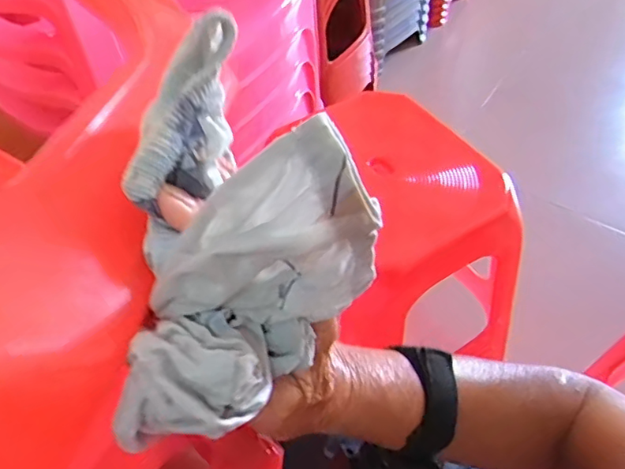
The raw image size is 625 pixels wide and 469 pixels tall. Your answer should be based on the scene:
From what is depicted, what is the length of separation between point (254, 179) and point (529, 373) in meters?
0.26

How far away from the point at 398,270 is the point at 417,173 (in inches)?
7.33

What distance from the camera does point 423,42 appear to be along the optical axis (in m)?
1.76

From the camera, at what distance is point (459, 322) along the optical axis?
1.32 meters

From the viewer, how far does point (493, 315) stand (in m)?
0.88

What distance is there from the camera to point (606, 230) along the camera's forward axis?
1196 millimetres

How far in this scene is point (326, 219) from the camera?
0.17 m

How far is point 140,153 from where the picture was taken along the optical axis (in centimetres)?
20.3

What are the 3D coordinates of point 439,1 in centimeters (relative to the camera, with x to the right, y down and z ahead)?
(40.2, -74.1, 174.0)

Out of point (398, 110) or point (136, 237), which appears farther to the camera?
point (398, 110)

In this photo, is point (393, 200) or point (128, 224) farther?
point (393, 200)

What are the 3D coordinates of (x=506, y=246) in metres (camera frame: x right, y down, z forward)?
(0.259, 0.016, 0.748)

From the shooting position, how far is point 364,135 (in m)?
0.98

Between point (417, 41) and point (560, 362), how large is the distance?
103.3 centimetres

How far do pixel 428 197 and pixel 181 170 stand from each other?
569 millimetres

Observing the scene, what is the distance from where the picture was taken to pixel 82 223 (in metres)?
0.20

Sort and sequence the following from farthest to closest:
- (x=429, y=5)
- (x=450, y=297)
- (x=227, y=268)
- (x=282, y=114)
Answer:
(x=429, y=5) > (x=450, y=297) > (x=282, y=114) > (x=227, y=268)

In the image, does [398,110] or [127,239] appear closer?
[127,239]

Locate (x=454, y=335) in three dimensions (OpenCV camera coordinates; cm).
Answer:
(34.0, 24.3, 135.2)

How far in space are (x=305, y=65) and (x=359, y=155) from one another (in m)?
0.19

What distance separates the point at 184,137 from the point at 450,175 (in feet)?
2.01

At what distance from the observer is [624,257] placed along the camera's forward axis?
3.972 feet

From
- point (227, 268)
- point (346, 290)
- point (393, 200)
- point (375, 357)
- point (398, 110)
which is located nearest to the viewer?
point (227, 268)
